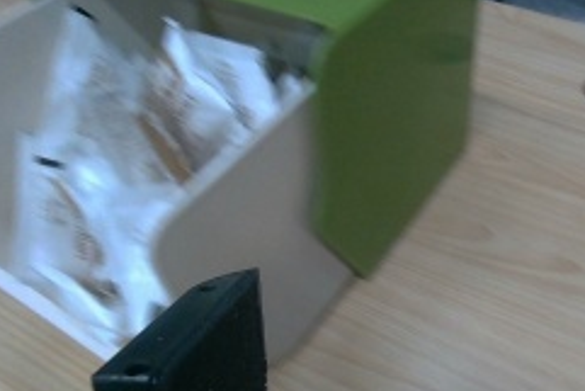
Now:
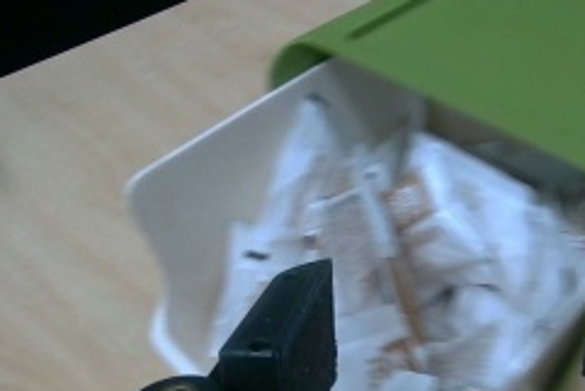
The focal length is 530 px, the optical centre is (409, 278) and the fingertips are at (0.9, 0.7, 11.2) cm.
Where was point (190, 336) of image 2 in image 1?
out of view
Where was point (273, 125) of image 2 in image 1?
[39, 37]
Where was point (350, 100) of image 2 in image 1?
[121, 15]
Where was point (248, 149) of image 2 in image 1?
[18, 61]
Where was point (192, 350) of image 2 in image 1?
out of view
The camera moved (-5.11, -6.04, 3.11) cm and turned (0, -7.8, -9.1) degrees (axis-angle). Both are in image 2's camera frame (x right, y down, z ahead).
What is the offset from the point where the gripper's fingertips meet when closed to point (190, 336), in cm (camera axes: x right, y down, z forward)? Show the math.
Match in image 1: out of view, so can't triangulate
Estimated depth ≈ 20.6 cm
Right of the camera = (x - centre x) · depth / focal length = (190 - 409) · 20.6 / 530 = -8.5 cm
Down from the camera = (y - centre y) · depth / focal length = (336 - 278) · 20.6 / 530 = 2.3 cm
Offset = (right, down, depth) - fingertips = (-8.5, 2.3, 20.6) - (0.9, 0.7, 11.2) = (-9.4, 1.6, 9.4) cm
If I closed now, would that point be between the fingertips? no
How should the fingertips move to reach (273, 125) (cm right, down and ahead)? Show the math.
Match in image 1: (39, 37)
Lens distortion: small
Corrected for the turn = (39, 37) rotated by (0, 7.8, 9.1) degrees = (175, 9)
Parallax in y = 9 - 125 = -116 px
Pixels from centre = 9 - 278 = -269 px
Depth = (focal length · move down - pixels from centre · move ahead) / parallax = (530 · (-6.04) - (-269) · 3.11) / (-116) = (-3201.2 - (-836.59)) / (-116) = -2364.61 / (-116) = 20.4 cm
Right of the camera = (x - centre x) · depth / focal length = (273 - 409) · 20.4 / 530 = -5.2 cm
Down from the camera = (y - centre y) · depth / focal length = (125 - 278) · 20.4 / 530 = -5.9 cm
Offset = (right, down, depth) - fingertips = (-5.2, -5.9, 20.4) - (0.9, 0.7, 11.2) = (-6.1, -6.6, 9.2) cm
If I closed now, would that point be between the fingertips? no
